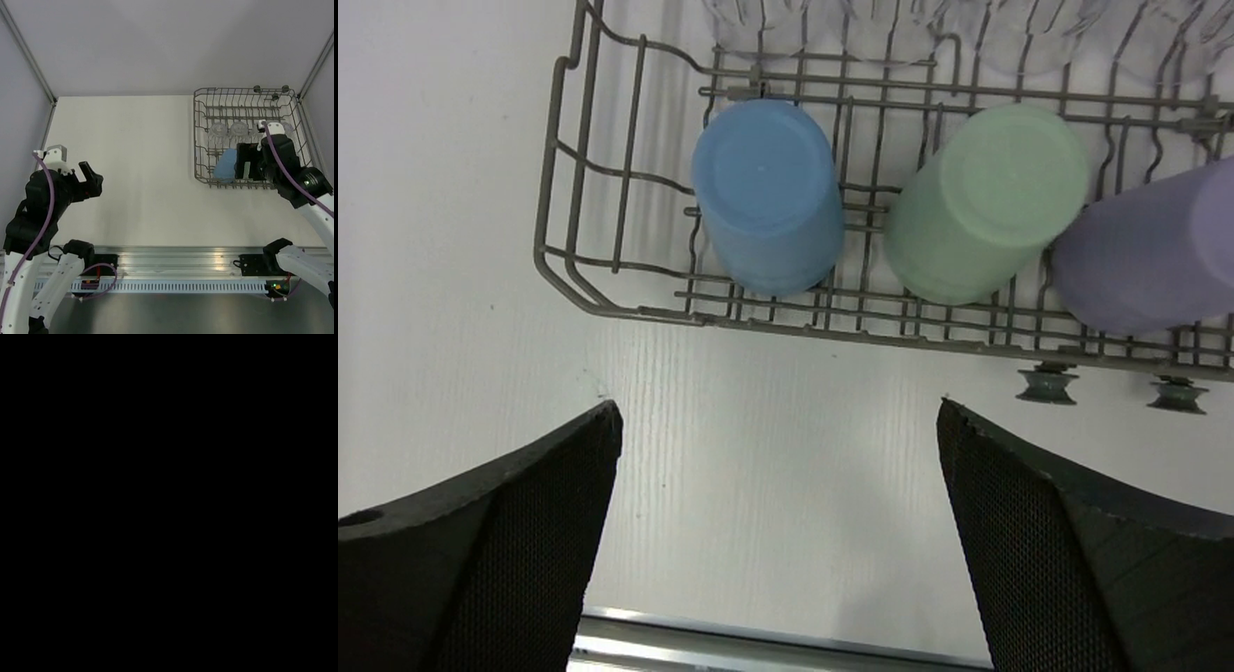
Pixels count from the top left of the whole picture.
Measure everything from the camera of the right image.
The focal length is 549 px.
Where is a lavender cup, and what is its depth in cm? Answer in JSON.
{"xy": [1150, 253], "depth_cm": 24.5}
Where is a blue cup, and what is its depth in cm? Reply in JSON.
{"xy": [765, 190], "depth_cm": 22.9}
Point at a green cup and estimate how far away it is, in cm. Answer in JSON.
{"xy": [990, 196], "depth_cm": 22.2}
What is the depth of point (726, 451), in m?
0.377
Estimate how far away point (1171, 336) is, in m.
0.345
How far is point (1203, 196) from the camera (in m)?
0.216
